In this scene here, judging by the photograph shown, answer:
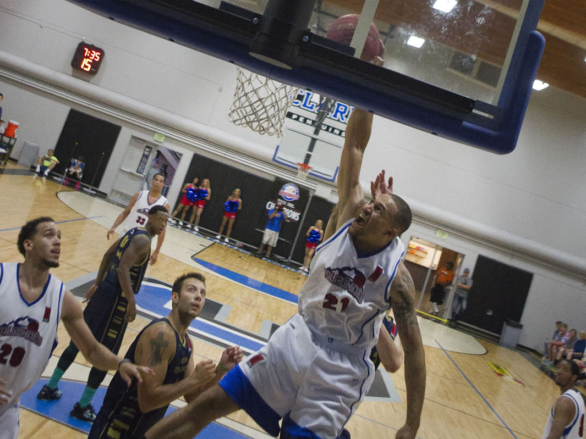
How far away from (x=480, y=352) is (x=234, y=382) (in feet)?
41.2

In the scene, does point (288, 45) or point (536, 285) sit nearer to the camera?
point (288, 45)

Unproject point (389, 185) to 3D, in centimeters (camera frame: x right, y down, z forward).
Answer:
(49, -18, 252)

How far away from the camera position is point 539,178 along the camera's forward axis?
55.6 feet

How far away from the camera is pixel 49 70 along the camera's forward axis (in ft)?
57.2

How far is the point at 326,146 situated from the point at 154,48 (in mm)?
8167

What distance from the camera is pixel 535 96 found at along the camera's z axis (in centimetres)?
1681

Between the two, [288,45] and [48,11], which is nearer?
[288,45]

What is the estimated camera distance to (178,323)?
2.97m

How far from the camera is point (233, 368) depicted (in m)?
2.18

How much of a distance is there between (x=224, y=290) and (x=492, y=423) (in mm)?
5103

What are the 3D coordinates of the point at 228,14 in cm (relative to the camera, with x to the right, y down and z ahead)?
(-30, -96, 226)

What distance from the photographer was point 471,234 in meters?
16.9

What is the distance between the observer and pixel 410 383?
2159mm

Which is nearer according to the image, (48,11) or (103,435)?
(103,435)

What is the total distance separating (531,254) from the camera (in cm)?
1679

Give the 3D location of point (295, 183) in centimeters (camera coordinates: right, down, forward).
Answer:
(9, -125, 1701)

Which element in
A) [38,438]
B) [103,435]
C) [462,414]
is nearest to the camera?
[103,435]

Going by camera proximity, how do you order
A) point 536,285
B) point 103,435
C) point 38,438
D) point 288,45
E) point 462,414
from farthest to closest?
point 536,285, point 462,414, point 38,438, point 103,435, point 288,45

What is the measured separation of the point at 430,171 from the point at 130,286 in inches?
570

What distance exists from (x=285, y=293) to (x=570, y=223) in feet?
36.8

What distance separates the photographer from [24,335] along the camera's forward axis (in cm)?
242

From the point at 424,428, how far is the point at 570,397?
7.61 ft
